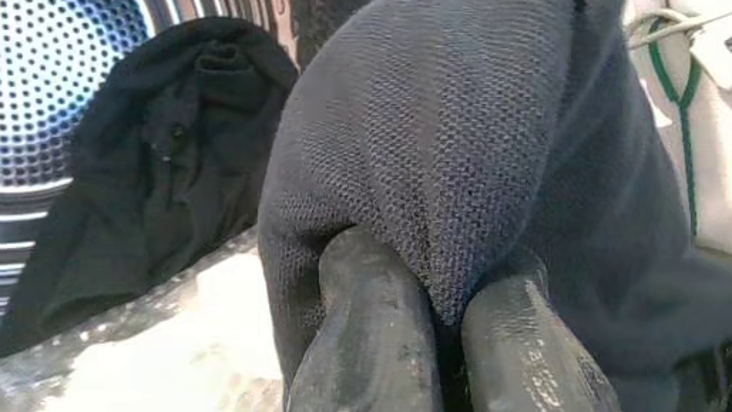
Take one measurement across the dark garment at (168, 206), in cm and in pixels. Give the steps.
Physical size ≈ 12.6 cm
Edges: (71, 169), (236, 233)
Size in pixels = √((236 − 71)² + (233 − 169)²) = 177 px
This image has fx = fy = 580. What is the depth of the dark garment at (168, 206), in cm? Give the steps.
Depth = focal length × physical size ÷ size in pixels = 580 × 12.6 ÷ 177 = 41.3 cm
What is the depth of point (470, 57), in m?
0.080
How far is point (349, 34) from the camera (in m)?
0.097
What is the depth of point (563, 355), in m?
0.063
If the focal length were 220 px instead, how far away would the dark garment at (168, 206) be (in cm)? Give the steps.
Depth = focal length × physical size ÷ size in pixels = 220 × 12.6 ÷ 177 = 15.7 cm
